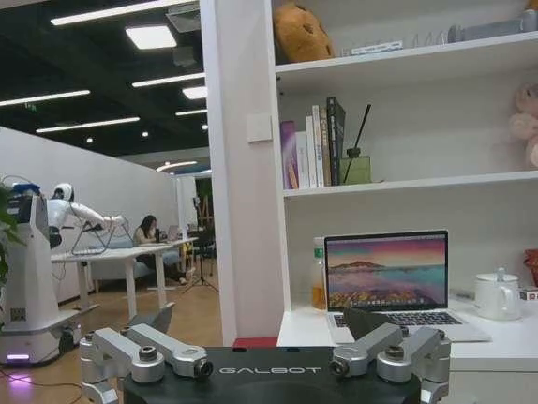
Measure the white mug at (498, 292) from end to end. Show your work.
Real size ≈ 11.9 cm
Edge pixels: (498, 269), (498, 320)
Size in pixels = 320 − 269 = 51 px
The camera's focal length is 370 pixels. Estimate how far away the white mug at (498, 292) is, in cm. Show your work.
Depth = focal length × real size / size in pixels = 370 × 11.9 / 51 = 86.3 cm
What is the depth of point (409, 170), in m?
1.20
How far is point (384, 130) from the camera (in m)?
1.21
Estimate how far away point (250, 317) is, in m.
1.33
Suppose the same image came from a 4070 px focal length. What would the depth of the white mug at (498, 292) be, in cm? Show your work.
Depth = focal length × real size / size in pixels = 4070 × 11.9 / 51 = 949.7 cm
